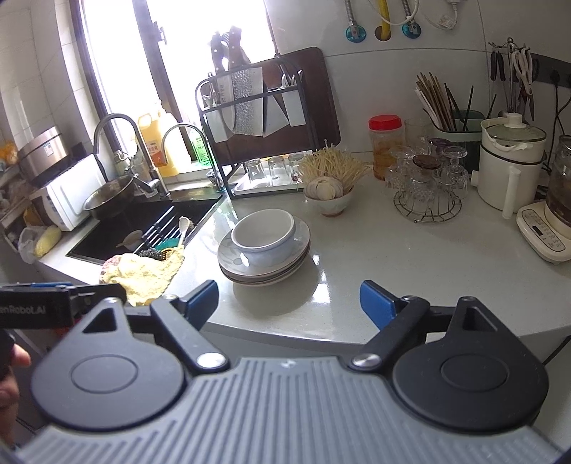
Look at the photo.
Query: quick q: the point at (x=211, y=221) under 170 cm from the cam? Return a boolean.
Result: true
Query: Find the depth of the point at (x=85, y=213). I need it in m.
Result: 1.035 m
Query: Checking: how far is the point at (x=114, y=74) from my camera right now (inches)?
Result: 40.2 in
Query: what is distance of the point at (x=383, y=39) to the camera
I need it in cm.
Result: 56.5 cm
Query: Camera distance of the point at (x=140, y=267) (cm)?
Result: 60.4 cm
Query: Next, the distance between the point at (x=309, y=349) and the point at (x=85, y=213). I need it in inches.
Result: 49.6 in
